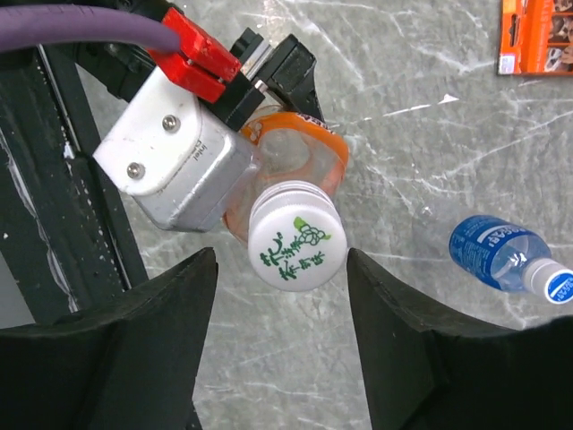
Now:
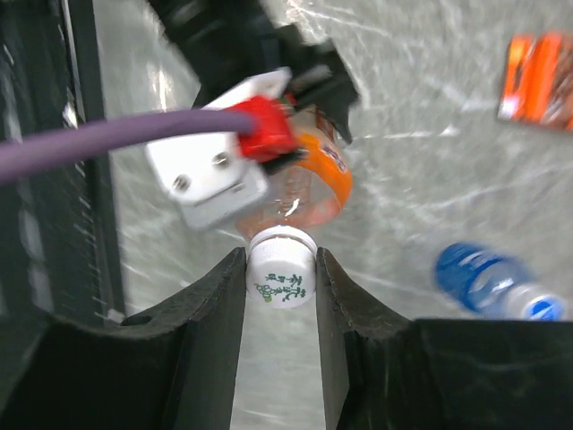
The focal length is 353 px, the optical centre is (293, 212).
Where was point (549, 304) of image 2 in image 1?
[565, 277]
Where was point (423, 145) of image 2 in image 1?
[423, 117]
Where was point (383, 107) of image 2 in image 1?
[378, 85]
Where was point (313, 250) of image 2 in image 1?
moved
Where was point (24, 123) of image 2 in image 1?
[26, 167]
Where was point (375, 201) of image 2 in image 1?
[383, 181]
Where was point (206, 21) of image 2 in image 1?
moved
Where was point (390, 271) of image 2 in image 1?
[406, 246]
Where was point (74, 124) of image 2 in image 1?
[74, 160]
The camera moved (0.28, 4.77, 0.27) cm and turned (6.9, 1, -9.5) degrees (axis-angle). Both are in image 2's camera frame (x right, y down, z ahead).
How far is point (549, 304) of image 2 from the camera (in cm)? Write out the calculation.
In image 1: (565, 277)
Lens distortion: small
With the camera's turn undone = (565, 277) rotated by (-6.9, -1, 9.5) degrees = (547, 366)
Shift in y = 366 − 304 = 62 px
Pixels from centre = 366 − 212 = 154 px
Depth = (focal length × move down − pixels from centre × move ahead) / shift = (353 × 4.77 − 154 × 0.27) / 62 = (1683.81 − 41.58) / 62 = 1642.23 / 62 = 26.5 cm
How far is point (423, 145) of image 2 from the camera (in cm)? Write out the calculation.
In image 1: (423, 117)
Lens distortion: small
With the camera's turn undone = (423, 117) rotated by (-6.9, -1, 9.5) degrees = (423, 183)
Shift in y = 183 − 145 = 38 px
Pixels from centre = 183 − 212 = -29 px
Depth = (focal length × move down − pixels from centre × move ahead) / shift = (353 × 4.77 − (-29) × 0.27) / 38 = (1683.81 − (-7.83)) / 38 = 1691.64 / 38 = 44.5 cm
